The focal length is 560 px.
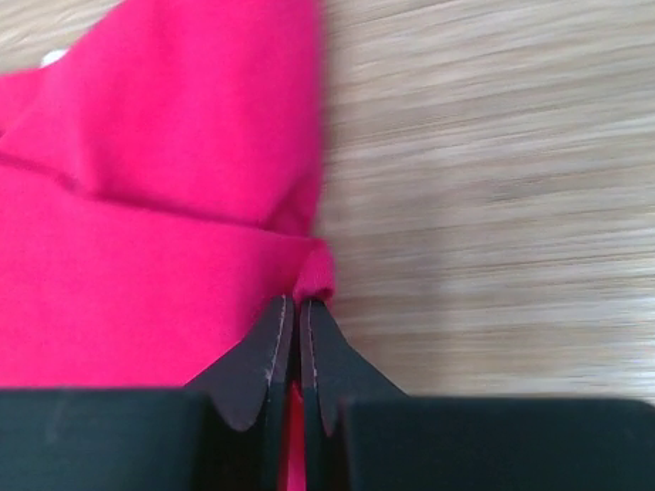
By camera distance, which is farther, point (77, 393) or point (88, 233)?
point (88, 233)

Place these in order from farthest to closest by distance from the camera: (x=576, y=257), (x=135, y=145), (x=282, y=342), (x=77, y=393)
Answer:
(x=135, y=145) → (x=576, y=257) → (x=282, y=342) → (x=77, y=393)

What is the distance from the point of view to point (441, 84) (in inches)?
6.02

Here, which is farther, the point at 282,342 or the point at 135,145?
the point at 135,145

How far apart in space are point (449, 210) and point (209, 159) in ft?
0.232

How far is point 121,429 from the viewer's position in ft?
0.110

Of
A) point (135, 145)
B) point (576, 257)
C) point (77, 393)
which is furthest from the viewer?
point (135, 145)

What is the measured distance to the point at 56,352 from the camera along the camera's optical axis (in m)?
0.183

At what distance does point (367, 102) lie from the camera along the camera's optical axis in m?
0.159

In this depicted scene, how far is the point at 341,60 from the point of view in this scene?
16.2 cm

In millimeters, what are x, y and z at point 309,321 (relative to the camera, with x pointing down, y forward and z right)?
(17, 127, -4)

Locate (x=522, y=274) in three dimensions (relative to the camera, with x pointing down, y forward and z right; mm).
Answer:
(7, 144, 50)

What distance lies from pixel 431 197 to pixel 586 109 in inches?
1.72

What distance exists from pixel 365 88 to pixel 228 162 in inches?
1.77

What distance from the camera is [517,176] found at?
0.146m

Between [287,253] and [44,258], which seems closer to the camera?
[287,253]

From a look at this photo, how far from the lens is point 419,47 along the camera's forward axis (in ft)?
0.509

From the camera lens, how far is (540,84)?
14.5cm

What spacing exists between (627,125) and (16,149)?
18.9 centimetres

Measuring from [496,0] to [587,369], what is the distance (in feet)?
0.322

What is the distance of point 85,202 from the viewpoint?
0.176 m

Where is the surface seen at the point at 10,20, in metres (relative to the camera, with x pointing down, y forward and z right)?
(-0.086, 0.206, -0.121)
